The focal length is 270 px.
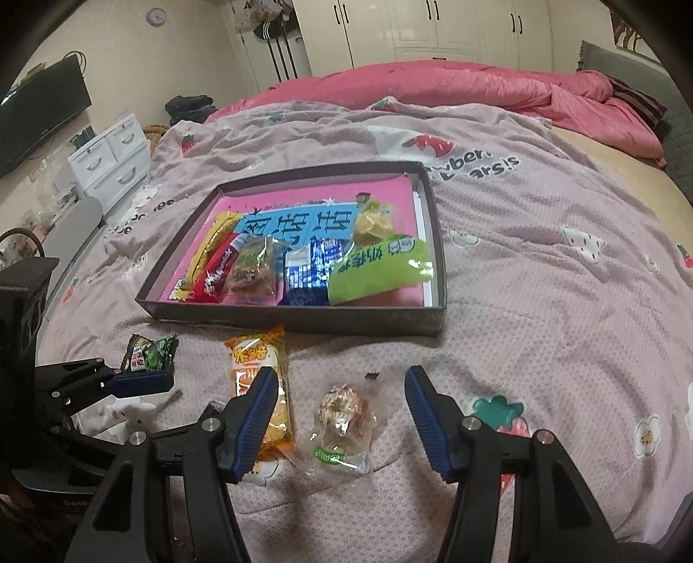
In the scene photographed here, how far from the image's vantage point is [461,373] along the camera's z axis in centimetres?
15.6

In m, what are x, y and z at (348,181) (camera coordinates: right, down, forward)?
(0.007, -0.161, 0.327)

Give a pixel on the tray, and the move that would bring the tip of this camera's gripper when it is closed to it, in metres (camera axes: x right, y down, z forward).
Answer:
[303,318], offset (-0.030, -0.025, 0.062)

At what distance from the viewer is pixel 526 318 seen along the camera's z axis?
165 millimetres

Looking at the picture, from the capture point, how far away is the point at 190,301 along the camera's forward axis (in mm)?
223

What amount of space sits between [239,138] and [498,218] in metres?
0.566

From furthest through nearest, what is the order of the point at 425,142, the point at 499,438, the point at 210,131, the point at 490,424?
the point at 210,131 → the point at 425,142 → the point at 490,424 → the point at 499,438

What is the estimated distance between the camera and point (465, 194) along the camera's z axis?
0.272 meters

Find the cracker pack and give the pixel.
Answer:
(260, 368)

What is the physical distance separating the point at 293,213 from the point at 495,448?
0.310 metres

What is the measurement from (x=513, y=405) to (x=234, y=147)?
1.928 ft

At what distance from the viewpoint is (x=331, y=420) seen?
13.7 cm

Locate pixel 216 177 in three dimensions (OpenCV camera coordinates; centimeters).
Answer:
(-24.0, -23.7, 42.2)

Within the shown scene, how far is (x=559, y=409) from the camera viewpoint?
0.404 feet

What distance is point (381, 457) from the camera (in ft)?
0.460

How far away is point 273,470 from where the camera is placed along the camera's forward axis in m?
0.138

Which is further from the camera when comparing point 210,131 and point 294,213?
point 210,131

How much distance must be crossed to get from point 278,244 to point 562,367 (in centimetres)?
25.1

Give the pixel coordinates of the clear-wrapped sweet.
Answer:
(344, 427)

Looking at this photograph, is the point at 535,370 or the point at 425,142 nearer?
the point at 535,370
